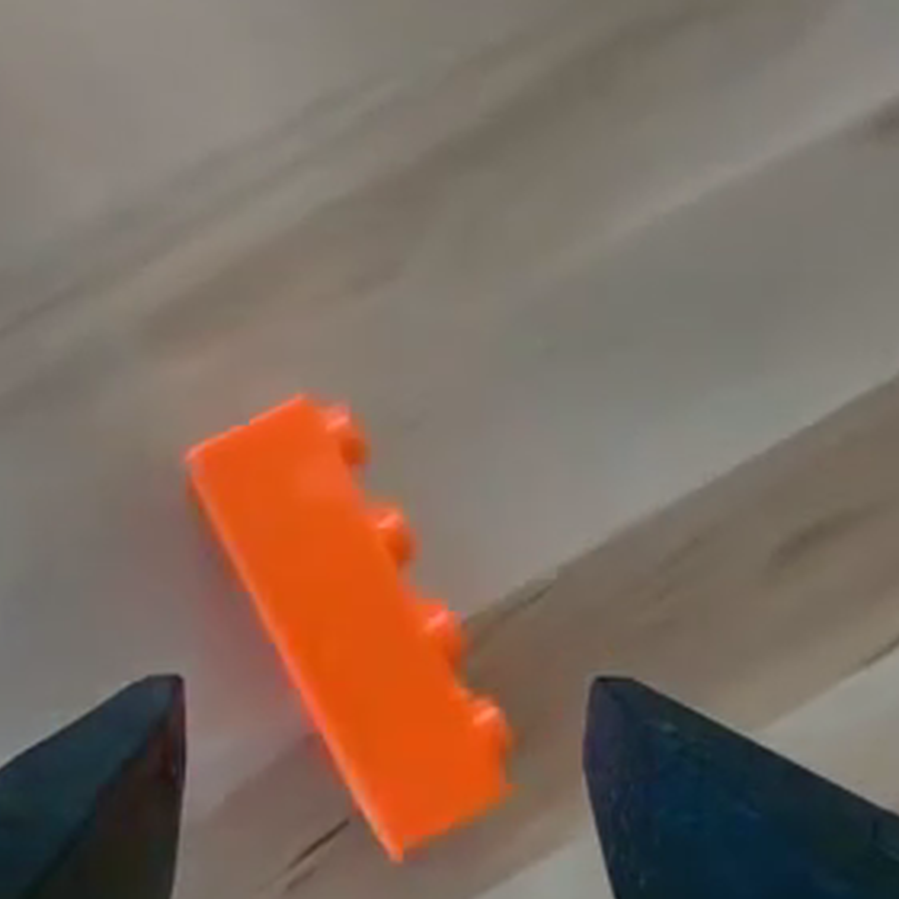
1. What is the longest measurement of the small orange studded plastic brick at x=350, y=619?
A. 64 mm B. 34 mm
A. 64 mm
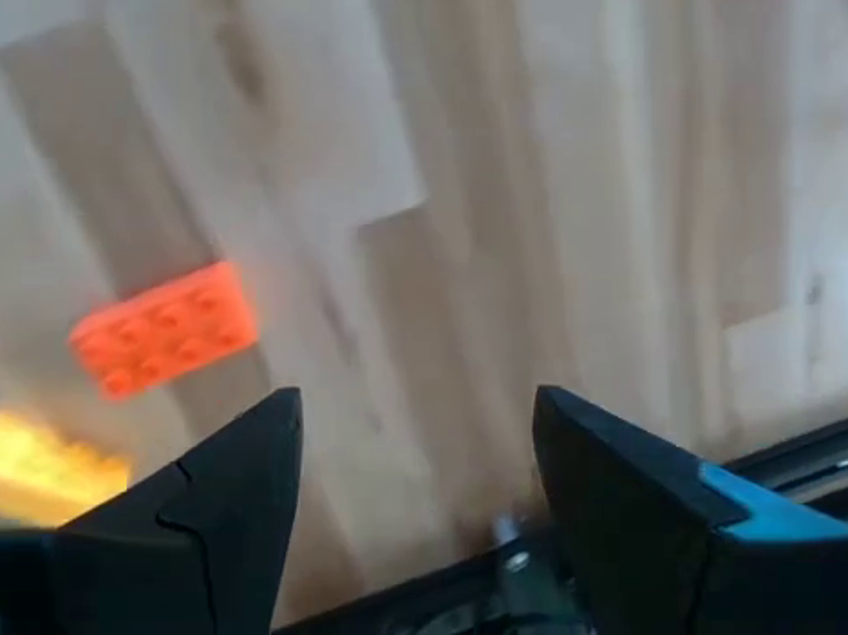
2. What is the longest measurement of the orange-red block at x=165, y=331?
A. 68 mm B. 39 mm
A. 68 mm
